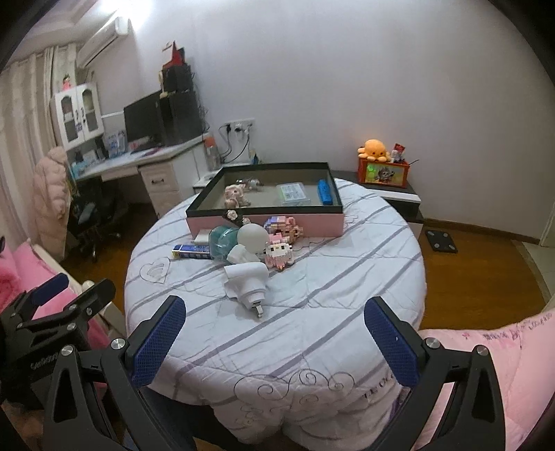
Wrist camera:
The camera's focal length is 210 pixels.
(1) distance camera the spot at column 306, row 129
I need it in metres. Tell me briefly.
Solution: From the lens, the spot at column 306, row 129 is about 1.32 meters away.
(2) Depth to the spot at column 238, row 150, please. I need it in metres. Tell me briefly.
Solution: The distance from the camera to the spot at column 238, row 150 is 1.52 meters.
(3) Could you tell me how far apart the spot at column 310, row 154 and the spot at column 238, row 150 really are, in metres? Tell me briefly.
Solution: Straight-line distance, the spot at column 310, row 154 to the spot at column 238, row 150: 0.54 meters.
